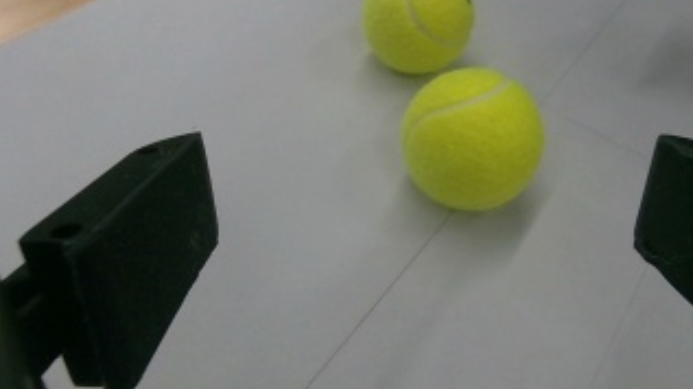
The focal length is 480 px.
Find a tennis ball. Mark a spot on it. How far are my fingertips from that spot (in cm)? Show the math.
Where the fingertips would meet: at (416, 176), depth ≈ 10.8 cm
Tennis ball: at (471, 121), depth ≈ 19.6 cm
Ahead = object depth - fingertip depth = 19.6 - 10.8 = 8.8 cm
Right of the fingertips ≈ 2.7 cm
Down from the fingertips ≈ -2.7 cm
Total distance = √(ahead² + right² + down²) = √(8.8² + 2.7² + (-2.7)²) = 9.6 cm
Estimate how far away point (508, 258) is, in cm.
22.7
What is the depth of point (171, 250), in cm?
7.9
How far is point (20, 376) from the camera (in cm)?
4.7
